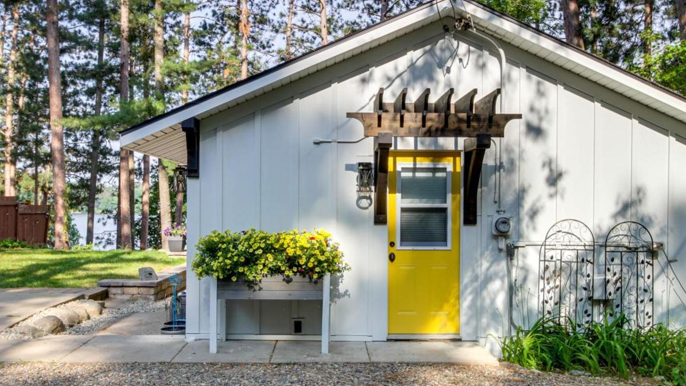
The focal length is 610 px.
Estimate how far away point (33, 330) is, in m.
6.86
